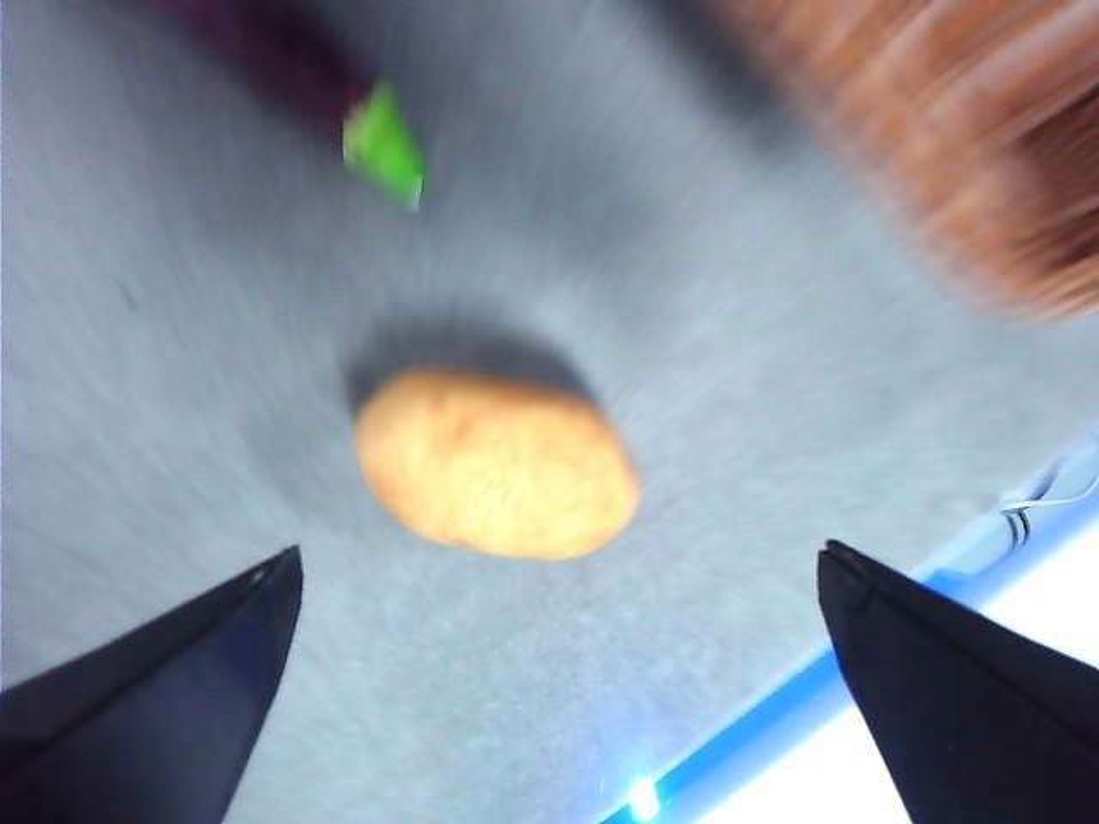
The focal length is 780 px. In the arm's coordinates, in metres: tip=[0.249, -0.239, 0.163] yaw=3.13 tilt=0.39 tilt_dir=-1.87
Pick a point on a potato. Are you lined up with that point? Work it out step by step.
Potato: at (495, 466)
Going straight down, the gripper lands at: (524, 507)
Error right in the image ≈ -0.008 m
Error up in the image ≈ 0.013 m
Image right, in the arm's axes = (cos(yaw), sin(yaw)) = (cos(3.13), sin(3.13)) = (-1.000, 0.012)
Image up, in the arm's axes = (-sin(yaw), cos(yaw)) = (-0.012, -1.000)
Move = error right × image right + error up × image up = -0.008 × (-1.000, 0.012) + 0.013 × (-0.012, -1.000) = (0.008, -0.013) m
Target = tip + move = (0.249, -0.239) + (0.008, -0.013) = (0.257, -0.252) m
Distance to move = √(0.008² + (-0.013)²) = 0.015 m
Lined up (within 0.02 m)? 0.015 < 0.02, so yes
